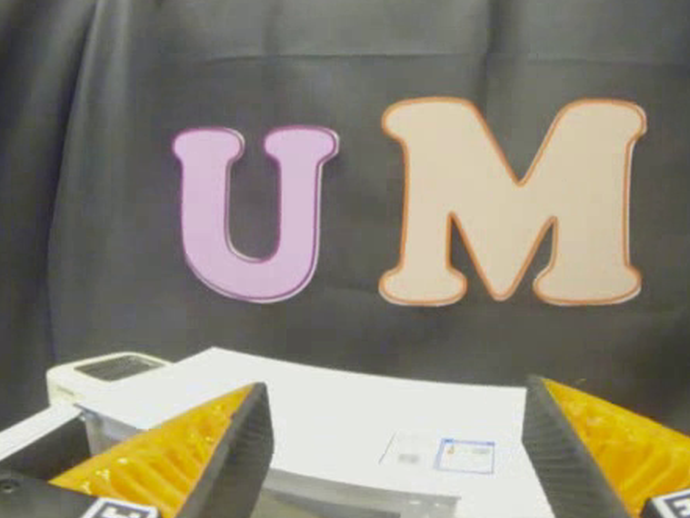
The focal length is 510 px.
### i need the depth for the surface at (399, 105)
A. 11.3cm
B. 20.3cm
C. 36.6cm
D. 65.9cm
D

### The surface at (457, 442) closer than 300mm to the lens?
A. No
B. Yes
A

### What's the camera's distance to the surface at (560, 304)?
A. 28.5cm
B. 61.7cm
B

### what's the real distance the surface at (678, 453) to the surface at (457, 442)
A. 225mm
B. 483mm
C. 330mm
C

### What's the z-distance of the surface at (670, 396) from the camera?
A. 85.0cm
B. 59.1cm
B

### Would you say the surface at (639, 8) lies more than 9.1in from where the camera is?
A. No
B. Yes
B

